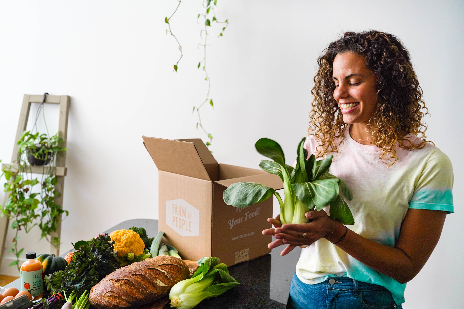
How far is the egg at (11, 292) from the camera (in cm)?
94.2
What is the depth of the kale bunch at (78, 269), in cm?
99.8
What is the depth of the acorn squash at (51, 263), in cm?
105.0
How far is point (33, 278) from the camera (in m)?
0.981
